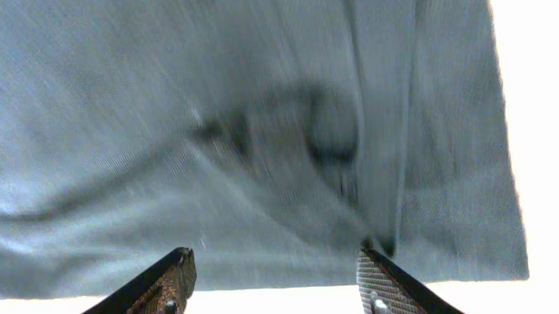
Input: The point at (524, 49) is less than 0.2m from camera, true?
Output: Yes
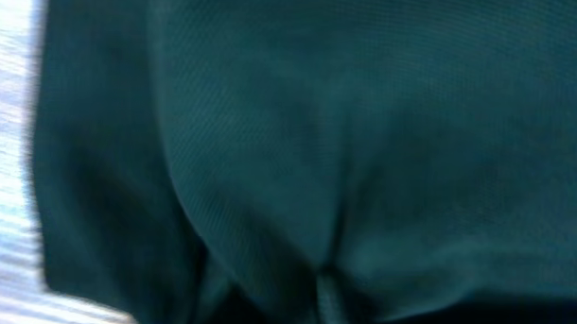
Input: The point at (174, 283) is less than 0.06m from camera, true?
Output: No
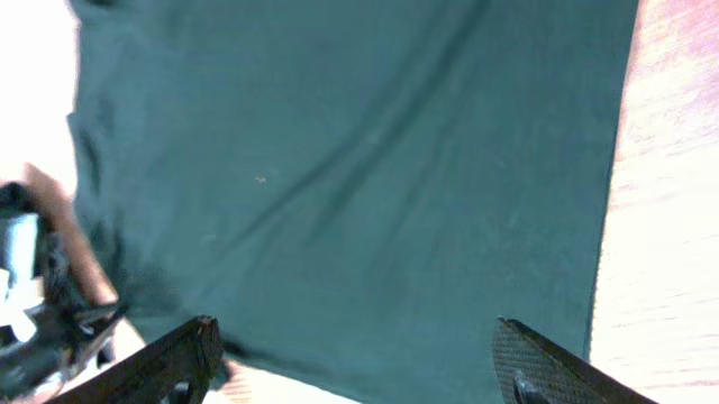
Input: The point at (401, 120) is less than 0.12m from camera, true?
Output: No
